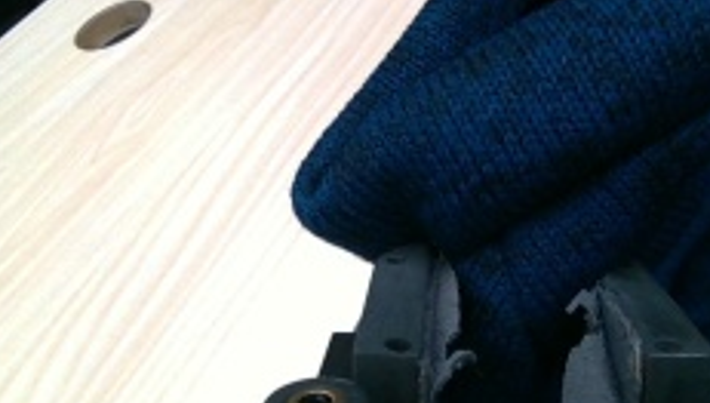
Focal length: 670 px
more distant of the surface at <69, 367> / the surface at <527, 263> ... the surface at <69, 367>
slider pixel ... can't see any slider
